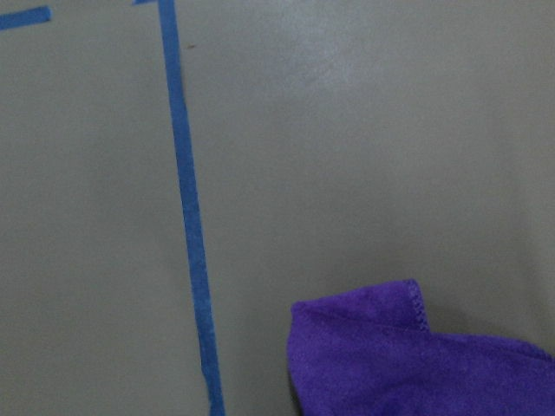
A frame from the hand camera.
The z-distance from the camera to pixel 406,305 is 0.200 m.
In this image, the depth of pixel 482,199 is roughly 0.219 m.
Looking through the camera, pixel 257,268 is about 0.223 m away.
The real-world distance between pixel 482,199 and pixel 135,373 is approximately 0.214 m.
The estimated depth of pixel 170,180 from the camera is 0.230 m.
